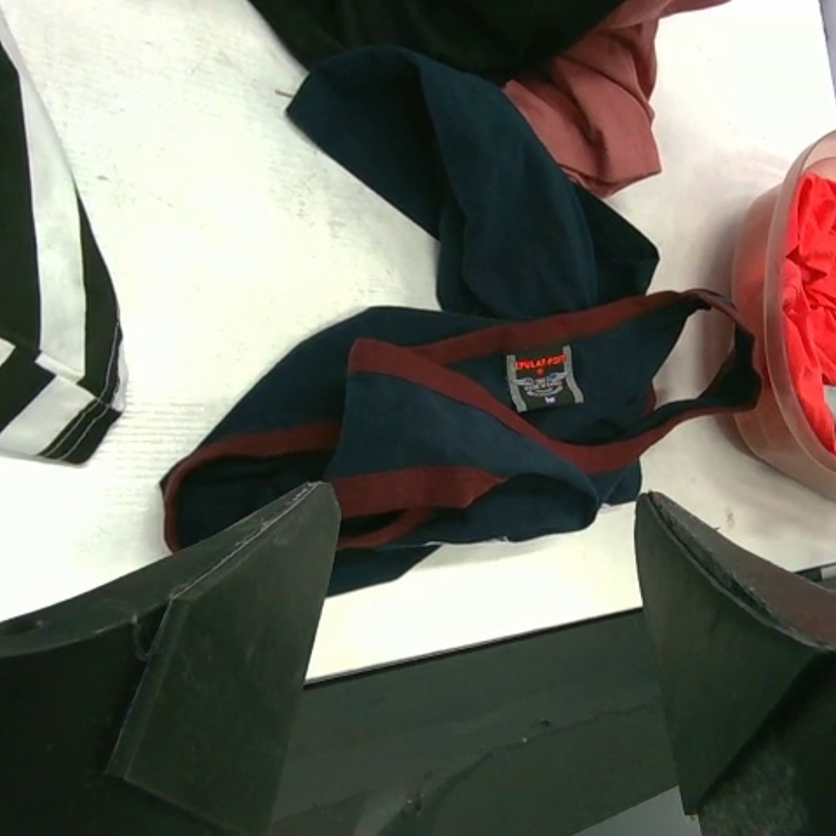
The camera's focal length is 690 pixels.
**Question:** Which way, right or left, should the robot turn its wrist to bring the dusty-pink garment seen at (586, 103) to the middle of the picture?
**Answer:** right

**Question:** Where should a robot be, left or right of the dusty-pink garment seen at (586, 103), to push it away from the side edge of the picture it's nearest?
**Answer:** right

